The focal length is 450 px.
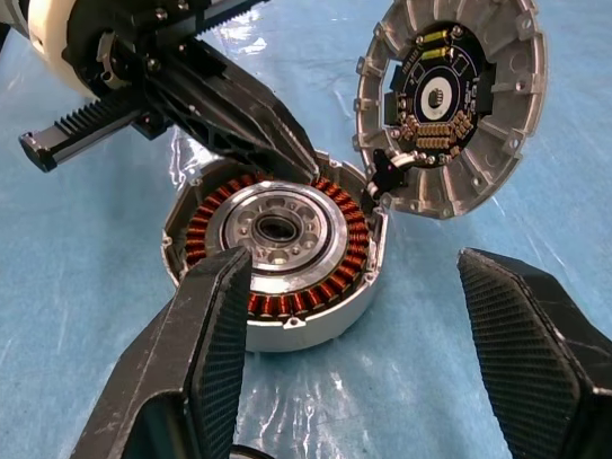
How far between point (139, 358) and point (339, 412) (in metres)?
0.122

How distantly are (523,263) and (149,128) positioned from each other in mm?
156

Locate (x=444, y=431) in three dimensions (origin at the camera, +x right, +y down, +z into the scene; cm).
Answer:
(5.2, 7.5, 16.7)

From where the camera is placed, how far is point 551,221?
8.99 inches

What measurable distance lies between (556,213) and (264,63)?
8.39 inches

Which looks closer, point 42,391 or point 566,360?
point 566,360

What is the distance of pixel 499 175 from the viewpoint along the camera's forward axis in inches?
5.47

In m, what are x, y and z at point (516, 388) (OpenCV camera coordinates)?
(0.037, 0.028, 0.079)

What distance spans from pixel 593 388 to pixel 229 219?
0.498 feet

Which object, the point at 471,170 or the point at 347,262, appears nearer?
the point at 471,170

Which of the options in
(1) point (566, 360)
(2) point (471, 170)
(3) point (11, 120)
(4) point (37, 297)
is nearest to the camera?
(1) point (566, 360)

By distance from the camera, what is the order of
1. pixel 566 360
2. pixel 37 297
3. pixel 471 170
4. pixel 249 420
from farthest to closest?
pixel 37 297 > pixel 249 420 > pixel 471 170 > pixel 566 360

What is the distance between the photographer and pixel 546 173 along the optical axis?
250 millimetres

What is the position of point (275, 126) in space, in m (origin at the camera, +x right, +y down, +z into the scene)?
(-0.011, -0.037, 0.161)

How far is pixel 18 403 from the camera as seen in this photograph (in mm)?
173

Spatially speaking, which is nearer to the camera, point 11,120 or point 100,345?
point 100,345

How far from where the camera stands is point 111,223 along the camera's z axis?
22.7 cm

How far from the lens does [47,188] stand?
24.3cm

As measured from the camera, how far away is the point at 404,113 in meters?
0.183

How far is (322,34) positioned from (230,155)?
21.8 cm

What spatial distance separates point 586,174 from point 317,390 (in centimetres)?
19.4

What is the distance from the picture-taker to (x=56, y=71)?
0.170 meters

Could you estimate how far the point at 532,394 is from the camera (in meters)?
0.073
